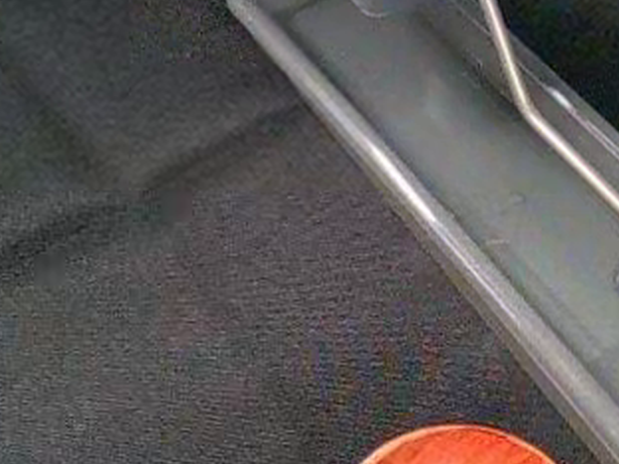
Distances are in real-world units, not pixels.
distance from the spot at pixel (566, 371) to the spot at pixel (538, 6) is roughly 148 mm
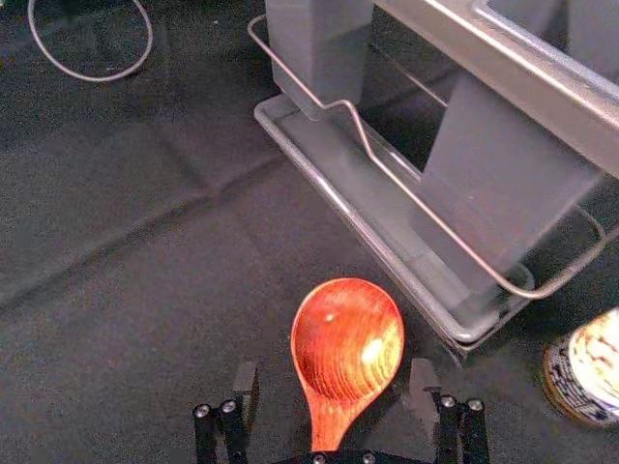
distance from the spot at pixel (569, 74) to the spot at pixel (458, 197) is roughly 75 mm
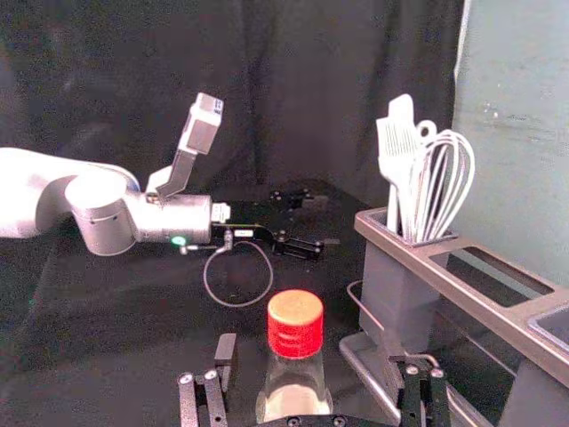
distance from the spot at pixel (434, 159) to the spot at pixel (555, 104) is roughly 273 mm
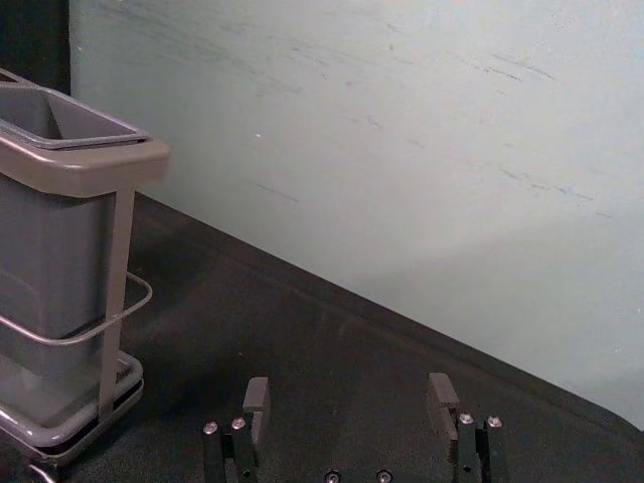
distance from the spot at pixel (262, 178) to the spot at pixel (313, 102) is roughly 175 mm
